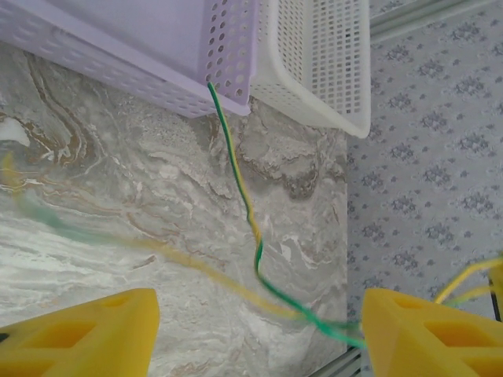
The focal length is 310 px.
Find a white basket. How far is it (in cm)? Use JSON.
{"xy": [313, 58], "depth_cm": 53.8}
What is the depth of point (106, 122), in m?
0.269
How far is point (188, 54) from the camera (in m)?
0.340
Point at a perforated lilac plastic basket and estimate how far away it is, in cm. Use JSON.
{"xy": [158, 50], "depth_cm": 31.2}
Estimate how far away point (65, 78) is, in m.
0.245
